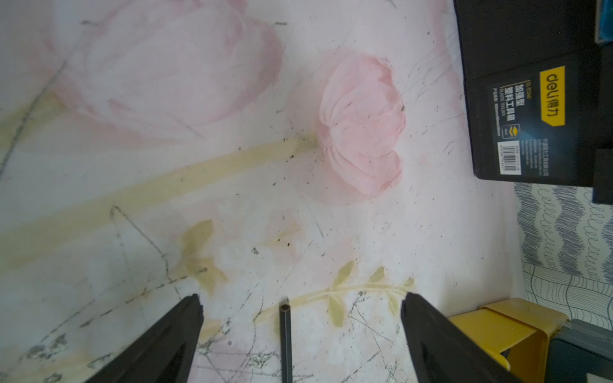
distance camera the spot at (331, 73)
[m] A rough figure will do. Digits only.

0.15

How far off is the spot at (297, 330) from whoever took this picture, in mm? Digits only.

150

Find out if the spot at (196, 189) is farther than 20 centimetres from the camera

no

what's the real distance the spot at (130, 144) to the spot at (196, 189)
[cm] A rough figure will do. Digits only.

3

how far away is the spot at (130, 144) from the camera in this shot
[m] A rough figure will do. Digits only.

0.09

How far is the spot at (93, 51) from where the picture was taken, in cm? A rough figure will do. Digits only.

9

